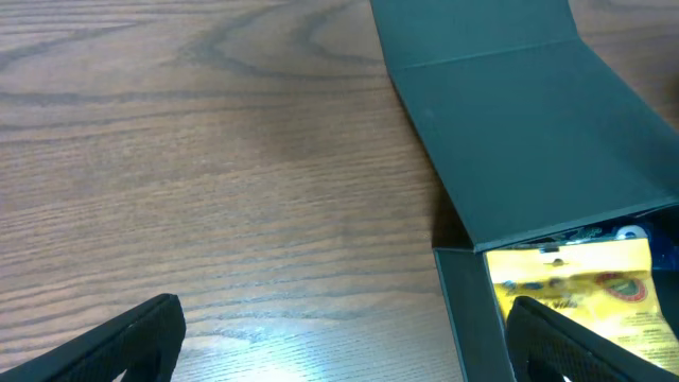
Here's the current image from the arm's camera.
**Question:** Estimate how much forward motion is left before the fingertips draw even with the lid seen at (553,149). Use inches.
**Answer:** Approximately 7.0 inches.

**Question:** What distance lies between the yellow packet and the tips of the gripper, in inches?
**Answer:** Approximately 8.6 inches.

**Question:** What's the left-right separation from the fingertips to the lid seen at (553,149), in inches?
**Answer:** Right: 6.3 inches.

